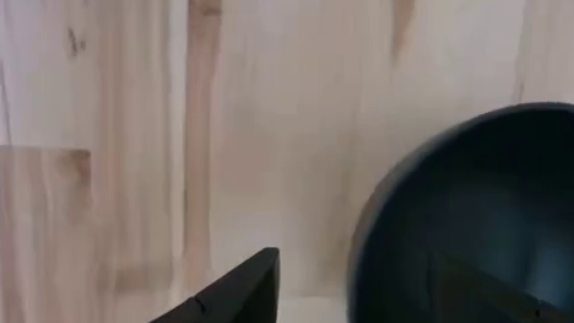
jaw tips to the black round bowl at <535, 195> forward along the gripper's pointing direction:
8.9 centimeters.
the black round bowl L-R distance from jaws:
Right 9.4 centimeters.
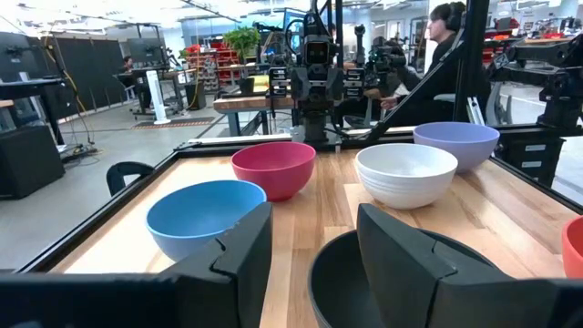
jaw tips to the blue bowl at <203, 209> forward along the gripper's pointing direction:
28.5 centimeters.
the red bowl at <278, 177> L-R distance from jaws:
Left 3.5 centimeters.
